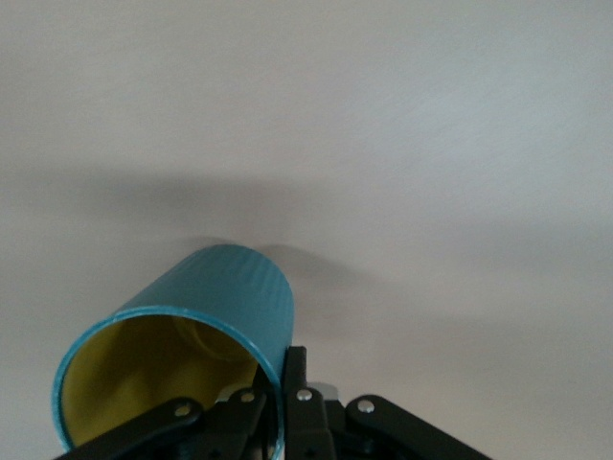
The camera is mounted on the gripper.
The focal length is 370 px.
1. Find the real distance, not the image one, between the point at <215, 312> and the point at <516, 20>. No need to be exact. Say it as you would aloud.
Twenty-three centimetres
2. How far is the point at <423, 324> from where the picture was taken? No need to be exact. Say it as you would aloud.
Twenty-five centimetres
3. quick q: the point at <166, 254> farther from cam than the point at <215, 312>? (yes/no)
Yes
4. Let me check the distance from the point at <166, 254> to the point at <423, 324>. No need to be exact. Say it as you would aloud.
Eighteen centimetres
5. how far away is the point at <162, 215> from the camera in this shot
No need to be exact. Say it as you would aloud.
Twenty-four centimetres
